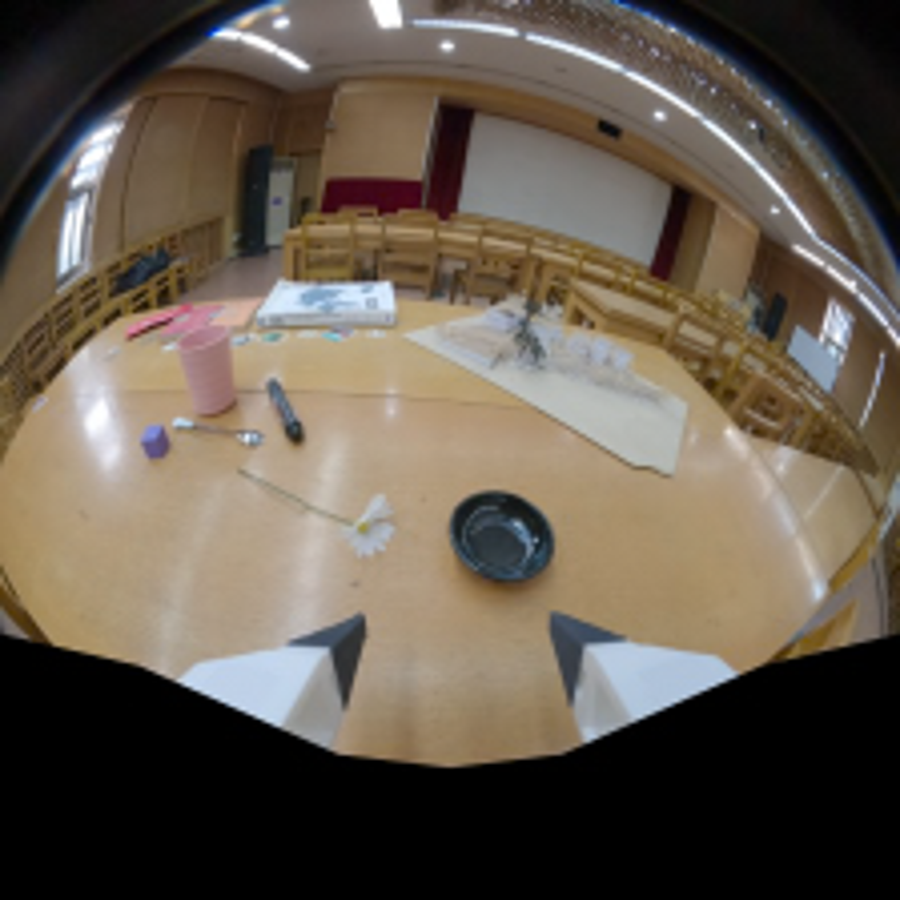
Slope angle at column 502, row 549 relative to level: 0 degrees
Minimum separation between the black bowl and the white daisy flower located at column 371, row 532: 2.0 inches
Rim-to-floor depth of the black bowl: 0.8 inches
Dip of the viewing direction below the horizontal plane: 41 degrees
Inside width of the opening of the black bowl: 3.2 inches
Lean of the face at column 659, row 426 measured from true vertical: 90 degrees
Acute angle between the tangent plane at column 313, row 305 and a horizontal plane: 3 degrees
